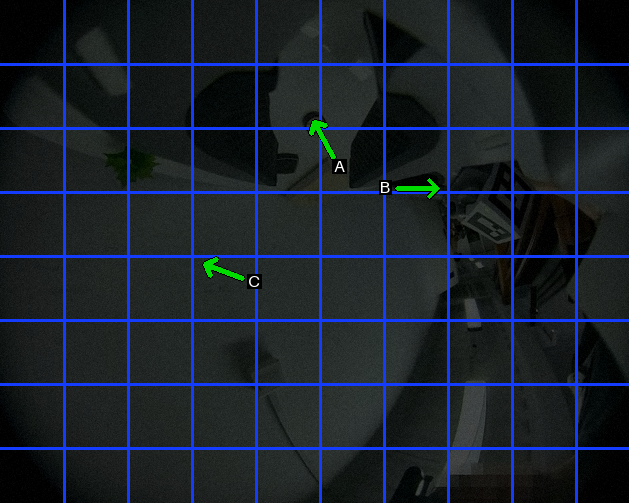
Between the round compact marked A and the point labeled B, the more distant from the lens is the round compact marked A.
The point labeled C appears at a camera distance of 348 mm.
